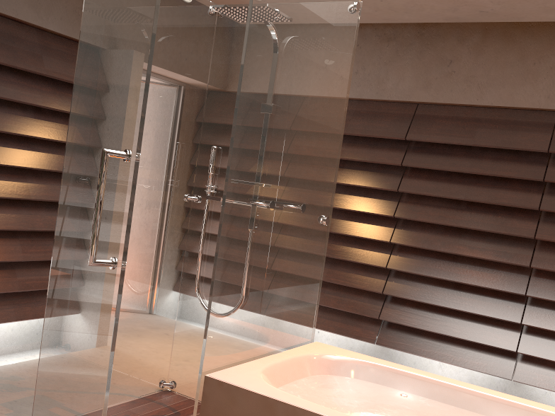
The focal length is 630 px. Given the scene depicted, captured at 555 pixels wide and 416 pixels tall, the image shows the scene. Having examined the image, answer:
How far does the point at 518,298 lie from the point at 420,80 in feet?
5.55

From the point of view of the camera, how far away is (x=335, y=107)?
3.00 meters

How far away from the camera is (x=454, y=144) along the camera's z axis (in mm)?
4435

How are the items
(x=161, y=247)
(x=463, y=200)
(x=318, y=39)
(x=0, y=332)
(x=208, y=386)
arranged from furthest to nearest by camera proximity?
1. (x=463, y=200)
2. (x=0, y=332)
3. (x=161, y=247)
4. (x=318, y=39)
5. (x=208, y=386)

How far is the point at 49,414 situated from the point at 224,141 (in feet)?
5.34

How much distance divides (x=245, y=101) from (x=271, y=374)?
43.9 inches

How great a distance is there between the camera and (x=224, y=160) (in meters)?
3.47

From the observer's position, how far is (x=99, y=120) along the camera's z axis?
244 cm

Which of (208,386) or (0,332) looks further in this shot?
(0,332)

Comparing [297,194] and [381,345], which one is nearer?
[297,194]

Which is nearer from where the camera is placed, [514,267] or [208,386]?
[208,386]

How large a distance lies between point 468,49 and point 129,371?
122 inches

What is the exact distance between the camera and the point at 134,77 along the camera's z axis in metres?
2.17

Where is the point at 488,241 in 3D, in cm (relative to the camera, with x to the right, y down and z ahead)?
(144, 23, 424)

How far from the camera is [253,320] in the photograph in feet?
8.65

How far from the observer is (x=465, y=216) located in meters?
4.30

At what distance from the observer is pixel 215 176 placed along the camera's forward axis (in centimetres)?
349

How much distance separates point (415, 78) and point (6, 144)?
2795 millimetres

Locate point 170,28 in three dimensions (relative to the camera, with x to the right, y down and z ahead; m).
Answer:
(-0.55, -0.92, 3.25)

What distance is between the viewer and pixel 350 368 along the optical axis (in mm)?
2892

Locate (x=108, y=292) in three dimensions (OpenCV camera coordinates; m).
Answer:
(-0.58, 0.29, 2.17)

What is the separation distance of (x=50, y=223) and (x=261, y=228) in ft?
6.56

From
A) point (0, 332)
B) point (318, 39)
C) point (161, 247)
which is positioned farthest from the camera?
point (0, 332)
